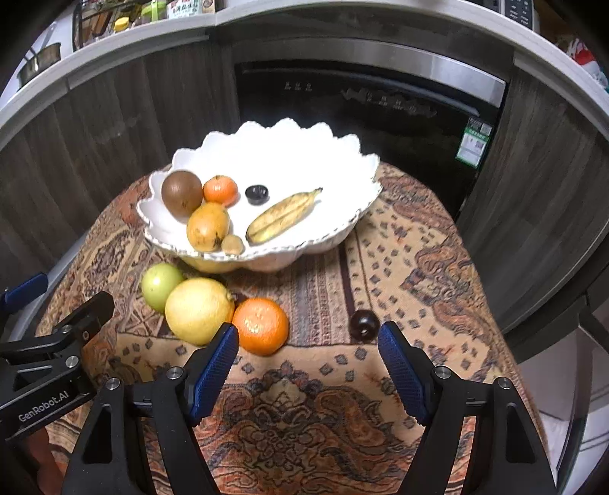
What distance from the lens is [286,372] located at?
6.83 inches

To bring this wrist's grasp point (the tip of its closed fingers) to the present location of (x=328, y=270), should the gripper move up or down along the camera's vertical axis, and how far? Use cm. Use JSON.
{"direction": "up", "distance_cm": 2.8}

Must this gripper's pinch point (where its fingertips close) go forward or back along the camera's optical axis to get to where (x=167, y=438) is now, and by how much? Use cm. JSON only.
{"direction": "back", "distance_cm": 8.6}

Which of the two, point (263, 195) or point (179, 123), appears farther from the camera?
point (179, 123)

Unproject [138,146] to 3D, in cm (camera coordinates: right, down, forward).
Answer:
(-38.3, -26.3, 38.3)

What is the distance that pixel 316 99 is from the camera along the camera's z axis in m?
0.404

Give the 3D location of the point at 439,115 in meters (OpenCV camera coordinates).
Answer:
(0.222, -0.246, 0.294)

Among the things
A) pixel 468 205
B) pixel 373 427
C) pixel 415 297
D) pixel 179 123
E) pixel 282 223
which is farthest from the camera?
pixel 179 123

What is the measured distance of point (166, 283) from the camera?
18.4 centimetres

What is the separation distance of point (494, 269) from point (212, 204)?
569mm

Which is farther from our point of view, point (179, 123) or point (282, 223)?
point (179, 123)

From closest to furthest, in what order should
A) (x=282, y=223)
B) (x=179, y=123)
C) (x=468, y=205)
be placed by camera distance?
(x=282, y=223) < (x=468, y=205) < (x=179, y=123)

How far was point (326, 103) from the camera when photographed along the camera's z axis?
1.310ft

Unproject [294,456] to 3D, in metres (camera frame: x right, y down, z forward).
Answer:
(-0.009, 0.142, 0.128)

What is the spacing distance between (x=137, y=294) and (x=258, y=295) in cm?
14.4

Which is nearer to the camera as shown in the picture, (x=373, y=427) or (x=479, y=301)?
(x=373, y=427)

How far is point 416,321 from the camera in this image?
19.7 centimetres

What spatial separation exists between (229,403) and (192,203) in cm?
21.5

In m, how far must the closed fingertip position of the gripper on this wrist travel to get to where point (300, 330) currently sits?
0.071

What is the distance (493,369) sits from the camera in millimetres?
156

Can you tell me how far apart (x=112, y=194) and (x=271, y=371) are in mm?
524

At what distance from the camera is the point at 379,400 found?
0.509ft

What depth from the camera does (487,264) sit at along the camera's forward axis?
1.376ft

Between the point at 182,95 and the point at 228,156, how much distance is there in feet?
1.006

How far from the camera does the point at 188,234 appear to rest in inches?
8.72

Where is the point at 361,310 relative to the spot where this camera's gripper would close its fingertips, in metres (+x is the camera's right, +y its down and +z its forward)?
(0.042, 0.003, 0.055)

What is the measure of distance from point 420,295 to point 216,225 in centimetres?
21.8
